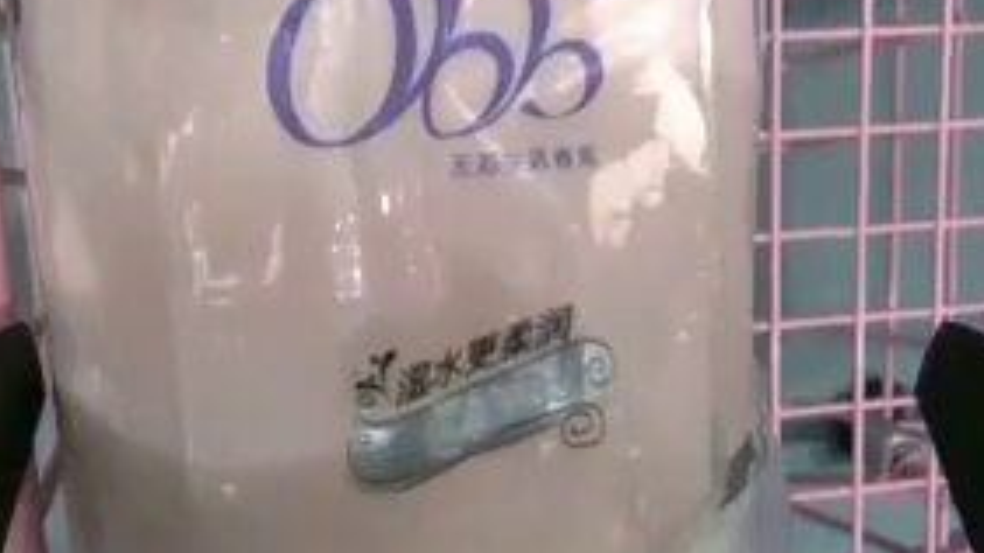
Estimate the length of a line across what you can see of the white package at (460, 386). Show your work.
Physical span ≈ 7.7 cm
Endpoints: (62, 397), (755, 379)
Span in pixels = √((755 − 62)² + (397 − 379)²) = 693 px
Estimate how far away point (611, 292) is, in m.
0.12
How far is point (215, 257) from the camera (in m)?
0.12
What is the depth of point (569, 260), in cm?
11.8
